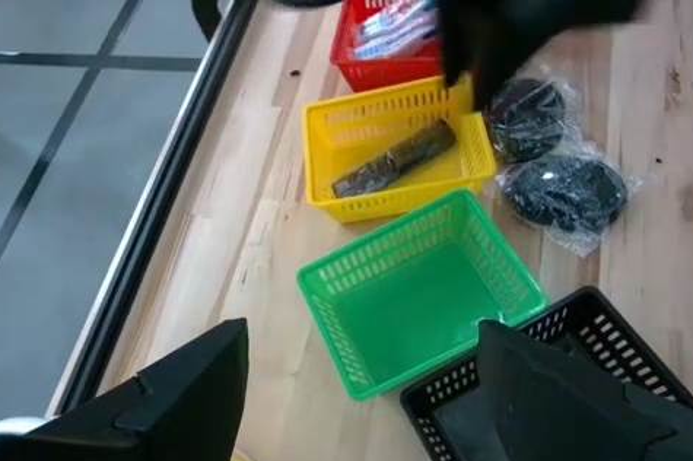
(1) what's the side-to-side gap from the fingers to the green basket near x=403, y=289
A) 5.9 cm to the left B) 5.9 cm to the right
Solution: B
(2) remaining fingertip advance to the green basket near x=403, y=289?
A) 50.0 cm B) 27.8 cm C) 15.4 cm D) 90.1 cm
Solution: B
(3) With respect to the TCP, which is closer, the black basket near x=582, y=326 or the yellow basket near x=355, y=124?
A) the yellow basket B) the black basket
Solution: B
